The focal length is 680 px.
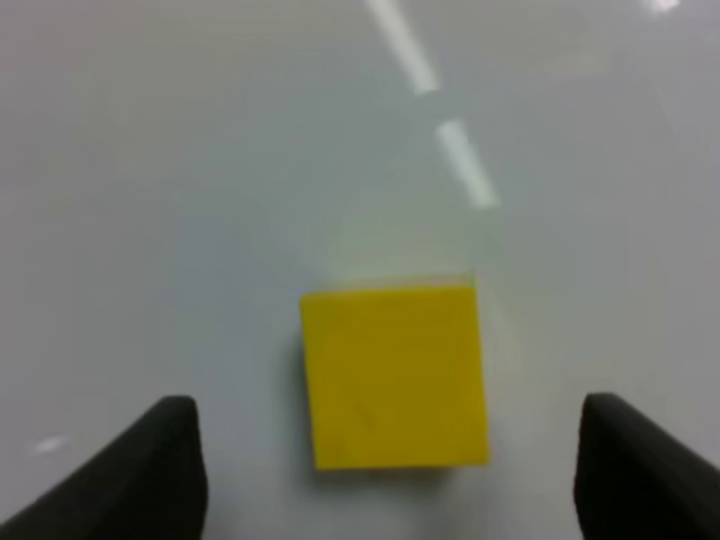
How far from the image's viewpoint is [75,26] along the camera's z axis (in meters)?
0.217

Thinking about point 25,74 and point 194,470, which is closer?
point 194,470

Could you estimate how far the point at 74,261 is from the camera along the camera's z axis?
213 mm

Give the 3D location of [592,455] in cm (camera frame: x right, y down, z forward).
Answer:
(3.5, 2.8, 10.6)

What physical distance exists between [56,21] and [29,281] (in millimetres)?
82

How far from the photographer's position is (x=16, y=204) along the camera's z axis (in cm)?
21.6

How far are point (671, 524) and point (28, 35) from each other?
0.223 meters

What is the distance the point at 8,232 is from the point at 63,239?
0.059ft

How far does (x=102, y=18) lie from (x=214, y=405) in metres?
0.125

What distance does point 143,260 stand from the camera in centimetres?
21.1

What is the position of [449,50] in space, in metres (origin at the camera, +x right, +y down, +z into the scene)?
(0.026, -0.066, 0.205)

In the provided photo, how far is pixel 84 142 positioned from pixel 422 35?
109mm

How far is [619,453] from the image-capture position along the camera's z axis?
9.7 centimetres

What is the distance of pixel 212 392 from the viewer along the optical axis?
207 millimetres

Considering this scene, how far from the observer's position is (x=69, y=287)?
0.699 feet

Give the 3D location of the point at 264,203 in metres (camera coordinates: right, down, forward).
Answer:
(-0.030, -0.021, 0.209)

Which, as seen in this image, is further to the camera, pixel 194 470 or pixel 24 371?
pixel 24 371

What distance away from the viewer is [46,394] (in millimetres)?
212

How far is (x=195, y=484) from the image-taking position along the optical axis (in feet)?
0.348
